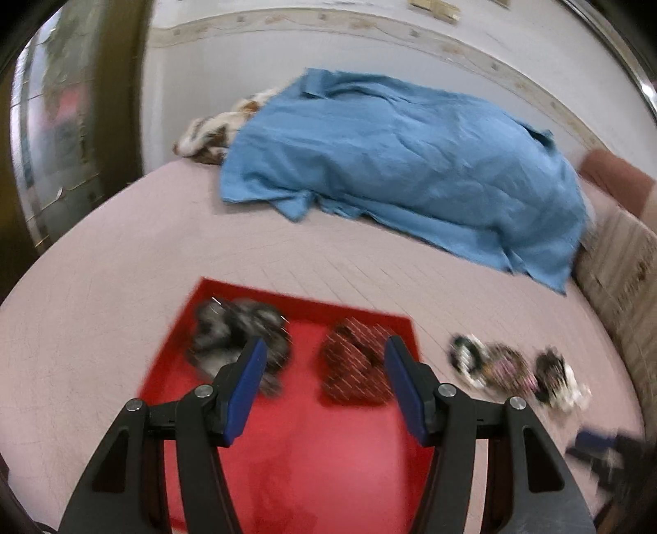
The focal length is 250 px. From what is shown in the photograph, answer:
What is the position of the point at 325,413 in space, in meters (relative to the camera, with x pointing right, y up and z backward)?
(-0.001, -0.120, -0.196)

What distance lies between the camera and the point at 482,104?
527mm

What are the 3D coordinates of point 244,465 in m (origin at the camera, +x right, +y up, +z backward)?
(-0.063, -0.145, -0.144)

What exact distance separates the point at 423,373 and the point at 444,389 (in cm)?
1.2

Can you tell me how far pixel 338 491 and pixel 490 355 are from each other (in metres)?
0.239

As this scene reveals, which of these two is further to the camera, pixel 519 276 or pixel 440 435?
pixel 519 276

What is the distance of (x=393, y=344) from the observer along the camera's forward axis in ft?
0.339

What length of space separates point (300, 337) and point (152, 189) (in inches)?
19.95

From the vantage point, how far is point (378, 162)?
0.467 metres

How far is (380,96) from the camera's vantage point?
581 millimetres

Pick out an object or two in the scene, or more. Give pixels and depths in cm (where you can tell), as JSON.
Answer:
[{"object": "crumpled blue cloth", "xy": [390, 164], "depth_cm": 46.7}, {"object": "pink bedspread", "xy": [103, 308]}, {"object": "red tray", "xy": [312, 452], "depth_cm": 16.6}, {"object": "pinkish cushion", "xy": [616, 181]}]

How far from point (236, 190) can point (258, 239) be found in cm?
14.4

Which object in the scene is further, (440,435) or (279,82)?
(279,82)

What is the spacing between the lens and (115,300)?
0.759 feet

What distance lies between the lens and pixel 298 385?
21.2 centimetres

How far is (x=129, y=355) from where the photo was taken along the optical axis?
187 millimetres

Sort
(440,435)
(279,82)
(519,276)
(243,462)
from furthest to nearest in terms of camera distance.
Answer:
(279,82), (519,276), (243,462), (440,435)

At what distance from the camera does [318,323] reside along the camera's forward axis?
10.70 inches
